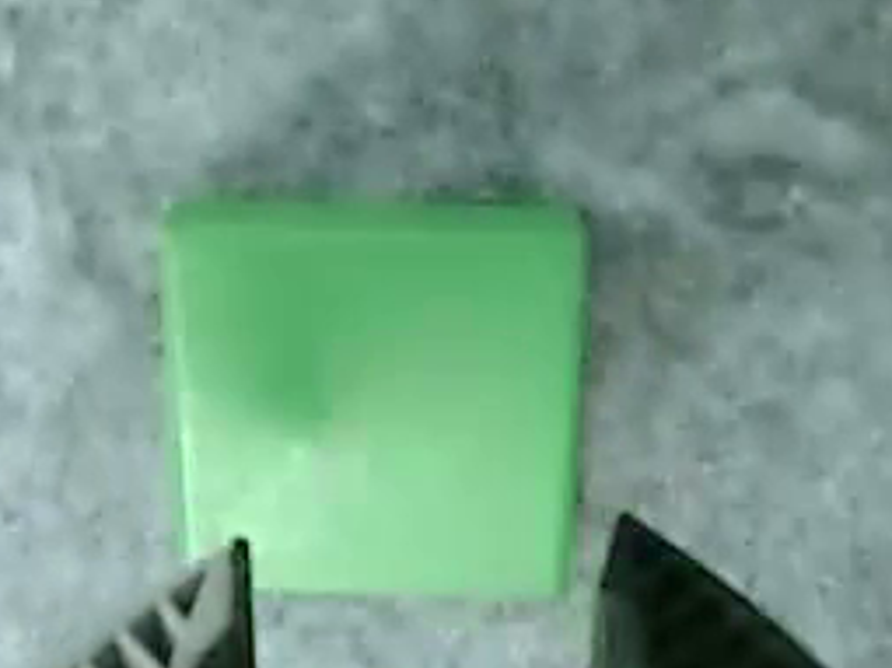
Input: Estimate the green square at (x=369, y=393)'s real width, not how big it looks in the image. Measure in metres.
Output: 0.036 m
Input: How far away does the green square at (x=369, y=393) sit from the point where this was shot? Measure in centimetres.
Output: 13.7 cm
